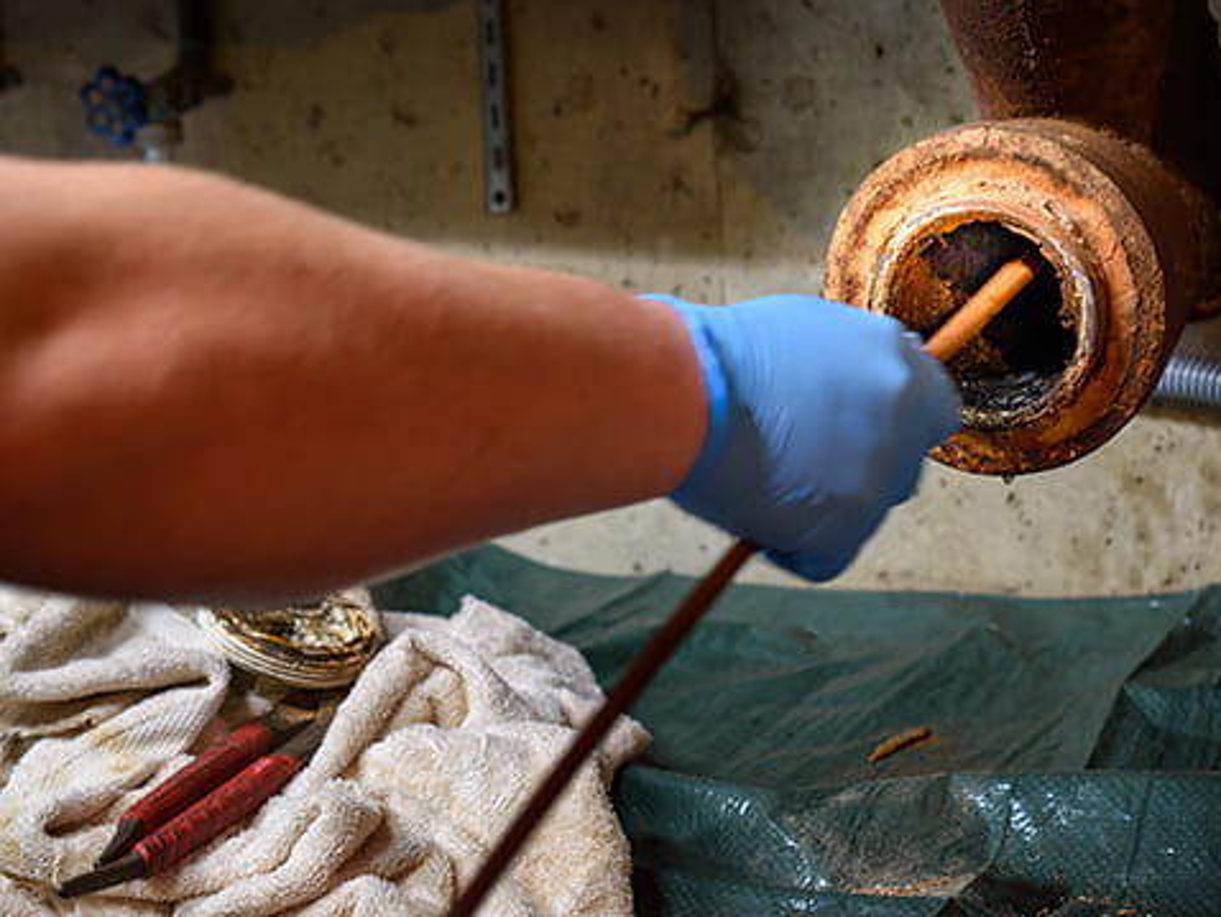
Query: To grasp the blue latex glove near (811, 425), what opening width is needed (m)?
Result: Roughly 0.095 metres.
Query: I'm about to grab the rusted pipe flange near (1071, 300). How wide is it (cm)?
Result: Around 15.3 centimetres, I'd say.
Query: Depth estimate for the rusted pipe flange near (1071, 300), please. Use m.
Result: About 0.825 metres.
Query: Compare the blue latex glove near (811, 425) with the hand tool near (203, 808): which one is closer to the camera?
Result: The nearer one is the blue latex glove.
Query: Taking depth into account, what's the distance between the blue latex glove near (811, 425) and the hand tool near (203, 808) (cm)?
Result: approx 40.9 centimetres
